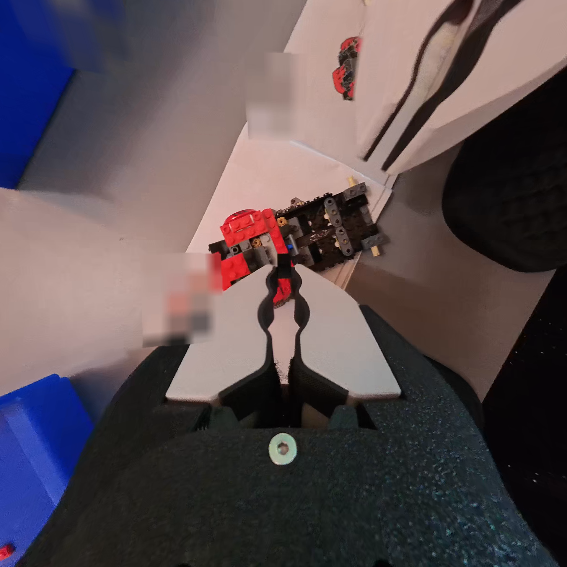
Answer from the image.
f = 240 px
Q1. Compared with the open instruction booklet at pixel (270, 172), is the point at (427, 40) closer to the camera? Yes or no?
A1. yes

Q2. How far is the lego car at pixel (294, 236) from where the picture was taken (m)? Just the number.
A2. 0.188

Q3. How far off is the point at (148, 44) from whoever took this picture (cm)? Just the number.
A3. 18.7

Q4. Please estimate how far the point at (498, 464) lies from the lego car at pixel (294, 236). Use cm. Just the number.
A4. 25.4

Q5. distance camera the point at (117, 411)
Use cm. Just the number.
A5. 6.1

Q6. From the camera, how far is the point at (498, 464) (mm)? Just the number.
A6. 198

